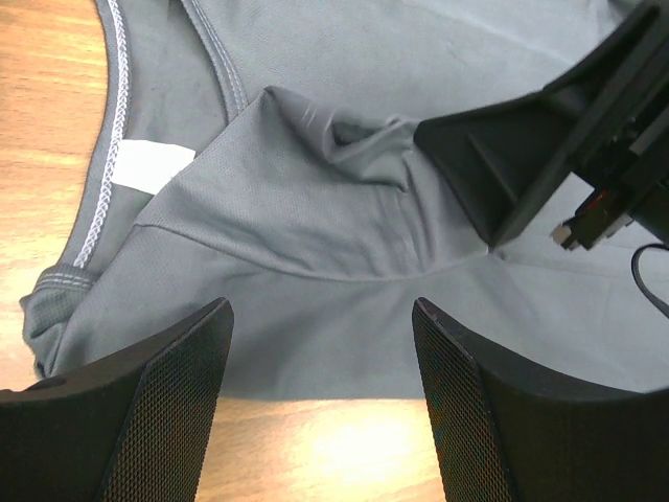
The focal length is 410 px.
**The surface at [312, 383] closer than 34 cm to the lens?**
yes

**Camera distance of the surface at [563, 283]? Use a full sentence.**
In camera coordinates, the surface at [563, 283] has a depth of 27.3 cm.

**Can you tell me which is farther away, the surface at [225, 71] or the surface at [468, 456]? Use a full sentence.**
Depth comparison of the surface at [225, 71] and the surface at [468, 456]: the farther is the surface at [225, 71].

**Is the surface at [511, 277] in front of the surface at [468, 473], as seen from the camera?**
no

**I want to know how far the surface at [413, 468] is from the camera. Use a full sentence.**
Relative to the camera, the surface at [413, 468] sits at a depth of 21.6 cm.

